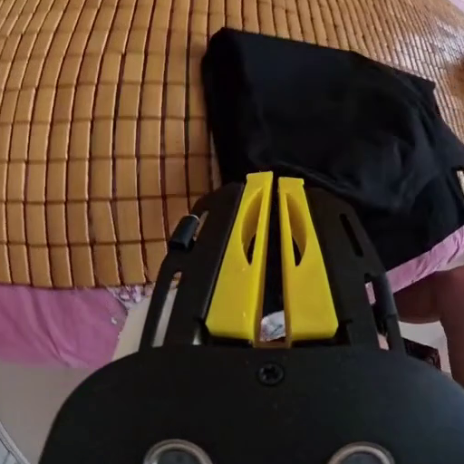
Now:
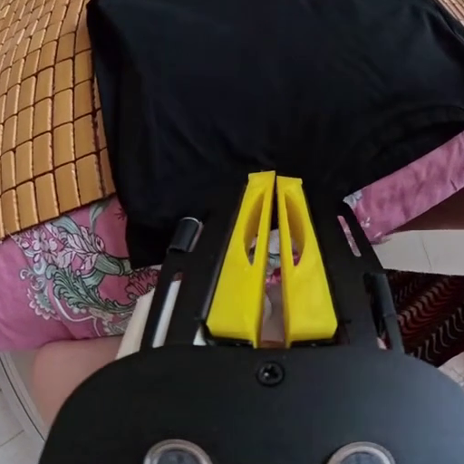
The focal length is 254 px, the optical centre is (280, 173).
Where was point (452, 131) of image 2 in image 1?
[424, 254]
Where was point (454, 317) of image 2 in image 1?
hidden
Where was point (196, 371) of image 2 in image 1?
on the gripper
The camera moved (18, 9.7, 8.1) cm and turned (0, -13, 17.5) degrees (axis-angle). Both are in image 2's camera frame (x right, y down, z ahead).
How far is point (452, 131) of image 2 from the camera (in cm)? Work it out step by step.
Same point in image 1: (424, 254)
Lens distortion: too large to triangulate
Depth by eye ~ 25.6 cm
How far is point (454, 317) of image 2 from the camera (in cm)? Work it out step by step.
Same point in image 1: hidden, so can't triangulate
Depth by eye ~ 32.2 cm
